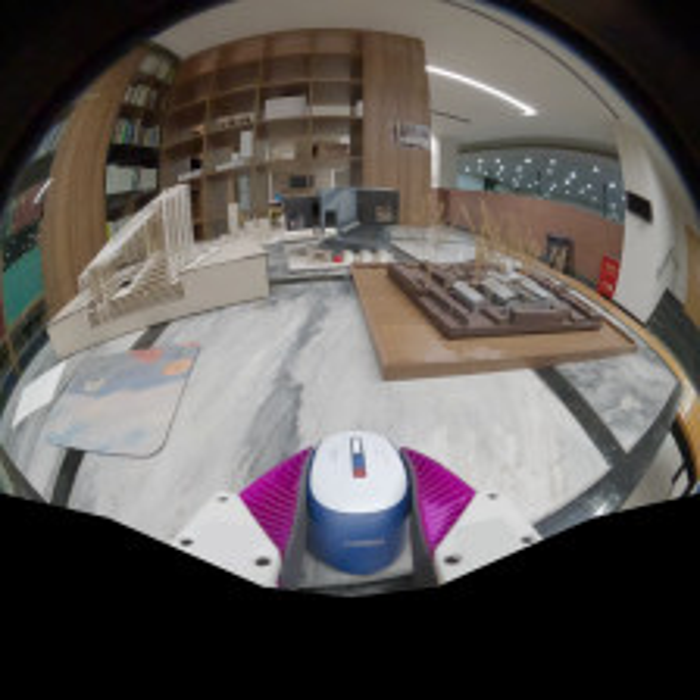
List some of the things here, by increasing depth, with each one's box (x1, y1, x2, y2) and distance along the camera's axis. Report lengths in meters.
wooden board: [353, 266, 638, 381], 0.338 m
brown architectural model: [388, 194, 603, 341], 0.415 m
white architectural model: [78, 184, 197, 325], 0.443 m
computer monitor: [319, 188, 400, 250], 0.637 m
computer monitor: [284, 197, 319, 231], 0.687 m

